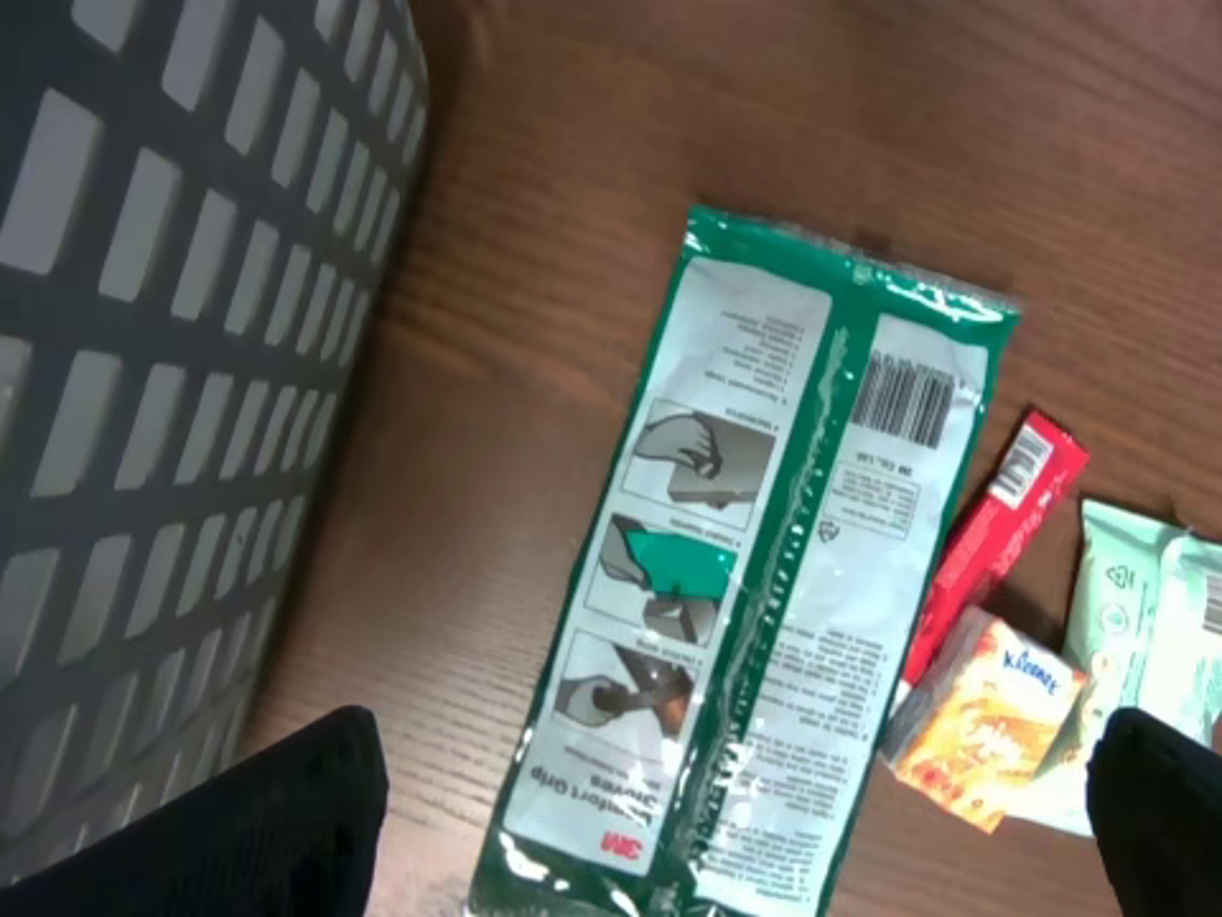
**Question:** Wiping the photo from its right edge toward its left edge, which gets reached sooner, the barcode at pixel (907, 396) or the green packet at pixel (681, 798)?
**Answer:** the barcode

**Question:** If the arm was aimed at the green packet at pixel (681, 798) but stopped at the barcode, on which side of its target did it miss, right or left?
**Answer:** right

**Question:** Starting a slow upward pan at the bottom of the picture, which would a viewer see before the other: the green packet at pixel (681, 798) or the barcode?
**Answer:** the green packet

